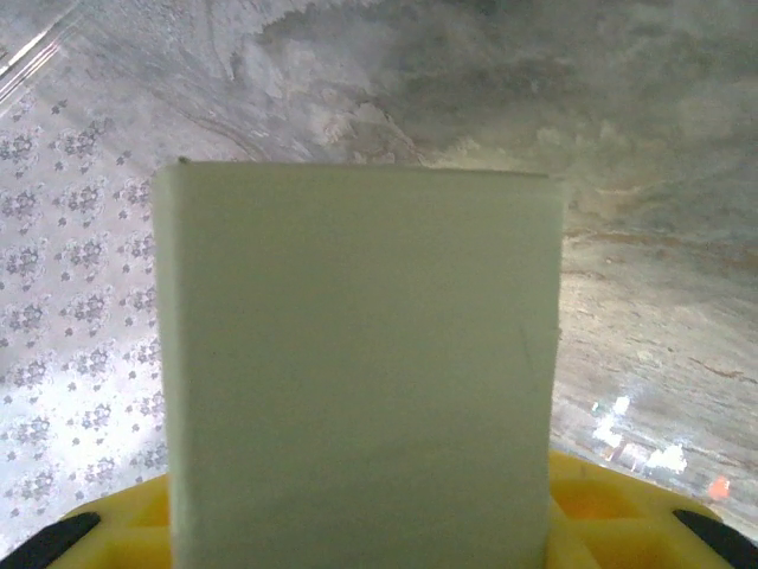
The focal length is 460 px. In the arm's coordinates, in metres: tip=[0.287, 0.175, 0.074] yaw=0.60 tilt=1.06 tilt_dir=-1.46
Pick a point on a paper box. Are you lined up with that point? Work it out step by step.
Paper box: pixel (357, 357)
Going straight down, the gripper lands at: (560, 226)
Offset right in the image ≈ -0.012 m
Offset up in the image ≈ 0.048 m, ignoring height (the point only appears below the landing spot because of the viewpoint)
Image right, in the arm's axes = (cos(yaw), sin(yaw)) = (cos(0.60), sin(0.60)) = (0.825, 0.565)
Image up, in the arm's axes = (-sin(yaw), cos(yaw)) = (-0.565, 0.825)
Move = offset right * image right + offset up * image up = -0.012 * (0.825, 0.565) + 0.048 * (-0.565, 0.825) = (-0.037, 0.033) m
Target = tip + move = (0.287, 0.175) + (-0.037, 0.033) = (0.250, 0.208) m
Length of the move = sqrt((-0.037)^2 + 0.033^2) = 0.050 m
Lined up (within 0.02 m)? 0.050 >= 0.02, so no
